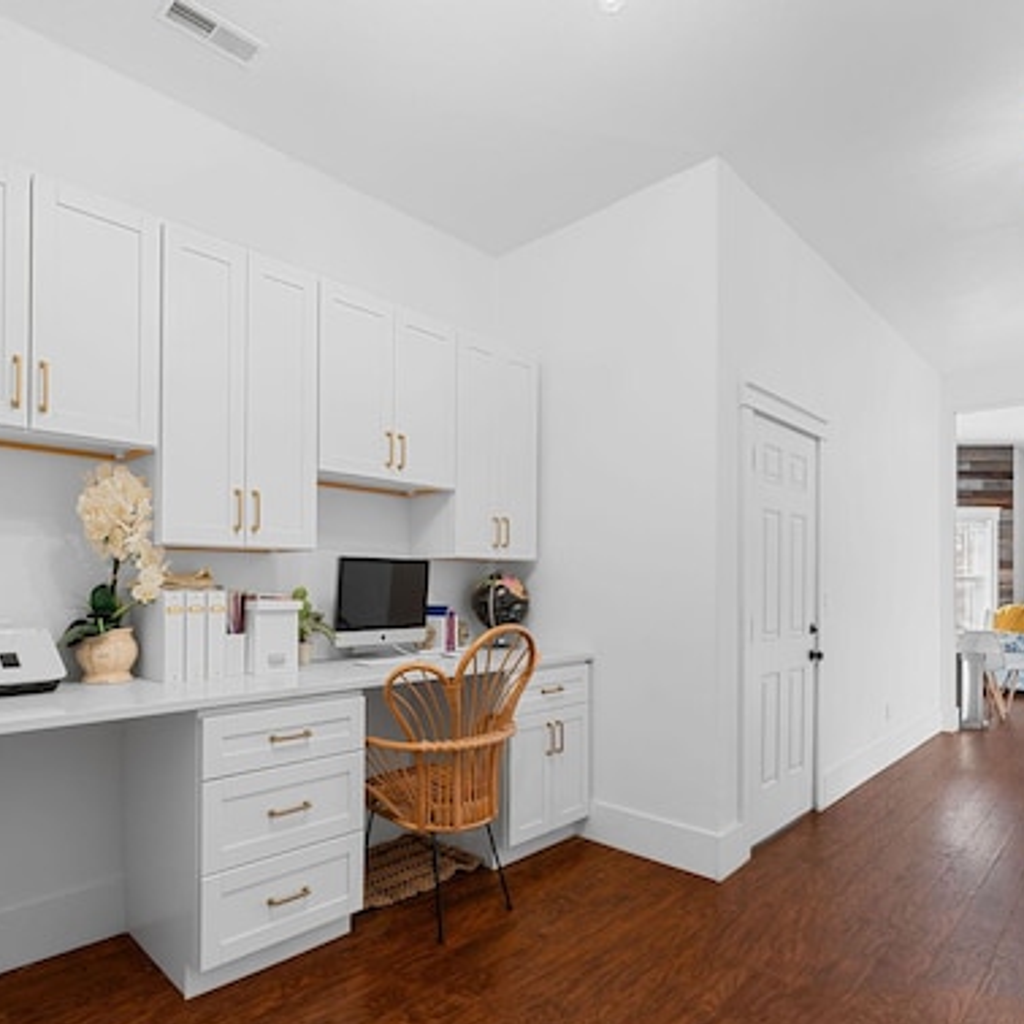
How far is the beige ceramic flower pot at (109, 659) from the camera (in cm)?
234.4
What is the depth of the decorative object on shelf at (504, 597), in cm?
363.7
